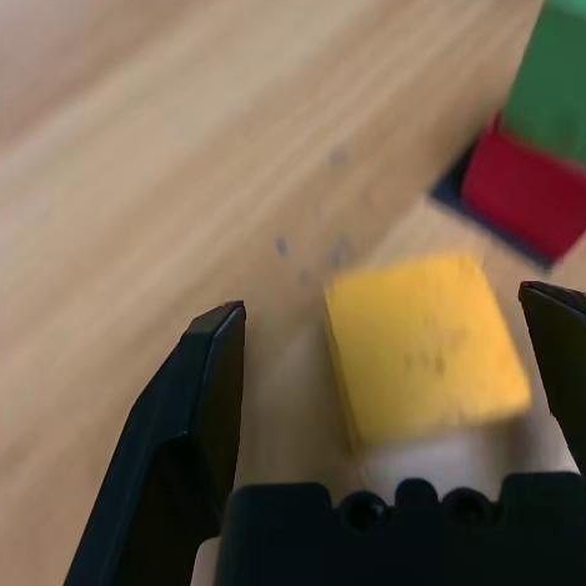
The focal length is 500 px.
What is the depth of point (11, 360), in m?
0.155
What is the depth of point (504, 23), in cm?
21.2
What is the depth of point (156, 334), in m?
0.157
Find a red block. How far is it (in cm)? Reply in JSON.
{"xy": [544, 199], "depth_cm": 14.6}
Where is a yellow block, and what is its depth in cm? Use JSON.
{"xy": [425, 355], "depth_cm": 11.0}
